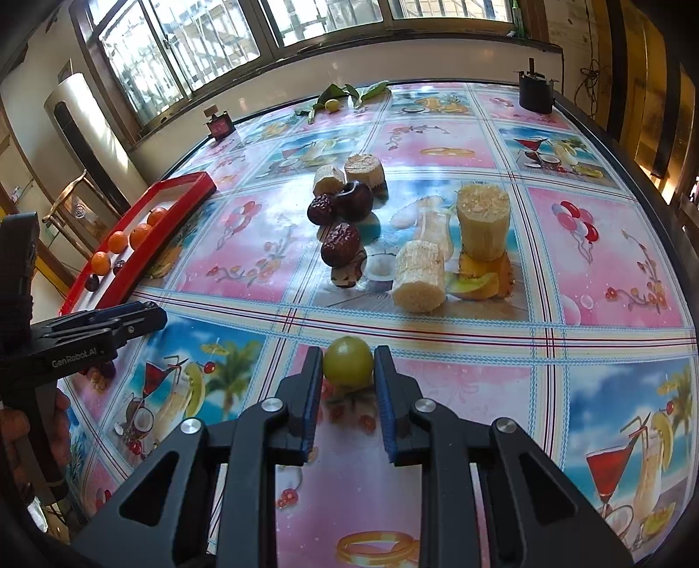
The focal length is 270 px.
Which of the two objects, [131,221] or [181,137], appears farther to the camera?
[181,137]

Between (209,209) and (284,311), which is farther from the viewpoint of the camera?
(209,209)

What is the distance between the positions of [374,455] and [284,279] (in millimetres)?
117

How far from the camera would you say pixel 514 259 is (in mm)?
133

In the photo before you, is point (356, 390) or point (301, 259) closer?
point (356, 390)

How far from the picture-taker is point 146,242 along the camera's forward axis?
0.733ft

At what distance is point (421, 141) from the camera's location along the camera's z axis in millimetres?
238

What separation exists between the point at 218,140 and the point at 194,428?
0.624 m

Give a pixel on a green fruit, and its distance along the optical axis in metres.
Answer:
(347, 361), 0.106 metres

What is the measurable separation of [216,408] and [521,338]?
0.163 meters

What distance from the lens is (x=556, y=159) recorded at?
17.8 centimetres

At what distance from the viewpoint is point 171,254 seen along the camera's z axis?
9.41 inches

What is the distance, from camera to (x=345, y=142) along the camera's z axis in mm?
275

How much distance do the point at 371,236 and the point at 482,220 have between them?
75mm

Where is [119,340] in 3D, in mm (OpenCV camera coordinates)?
(-153, 35, 131)

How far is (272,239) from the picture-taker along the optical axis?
0.198 metres

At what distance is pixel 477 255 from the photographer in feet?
0.452

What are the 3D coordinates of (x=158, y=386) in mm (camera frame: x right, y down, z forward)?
(-131, 69, 144)
